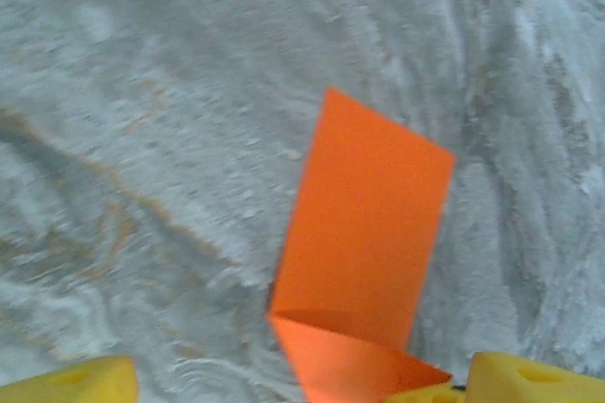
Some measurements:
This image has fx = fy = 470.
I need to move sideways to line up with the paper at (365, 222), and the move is 3.1 centimeters right.
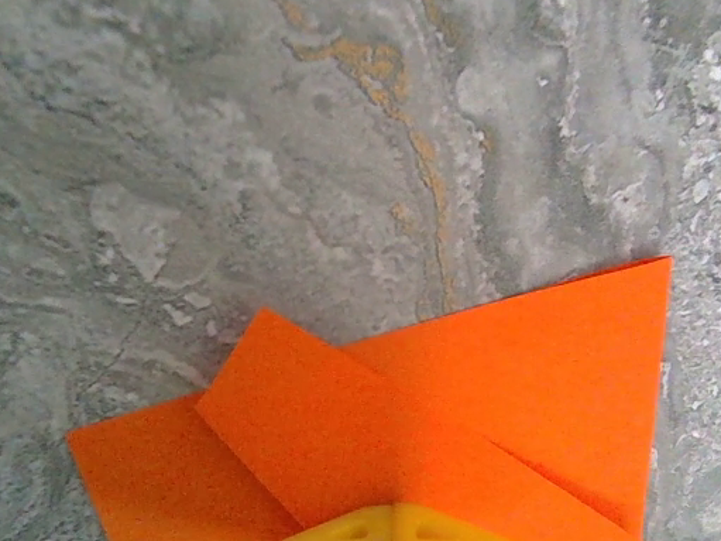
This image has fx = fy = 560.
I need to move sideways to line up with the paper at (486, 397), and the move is 1.6 centimeters right.
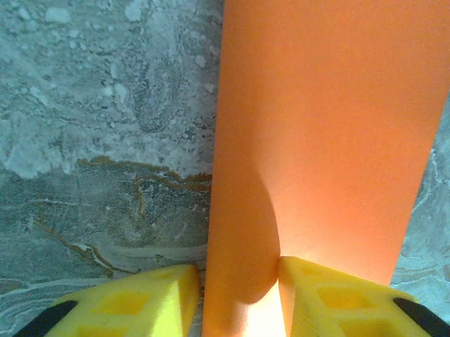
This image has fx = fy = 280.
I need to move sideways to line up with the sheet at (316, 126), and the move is 2.5 centimeters right.
